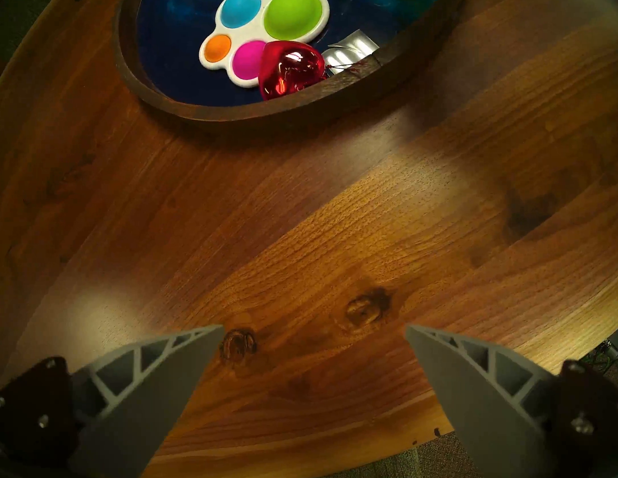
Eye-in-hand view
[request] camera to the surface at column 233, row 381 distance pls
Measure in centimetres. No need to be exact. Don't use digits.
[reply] twenty-nine centimetres
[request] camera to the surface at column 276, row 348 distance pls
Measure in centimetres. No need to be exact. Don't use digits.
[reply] twenty-eight centimetres
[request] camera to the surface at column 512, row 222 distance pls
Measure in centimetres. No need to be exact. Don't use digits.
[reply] twenty-two centimetres
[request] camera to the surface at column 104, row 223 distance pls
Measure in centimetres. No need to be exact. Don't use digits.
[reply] thirty-four centimetres
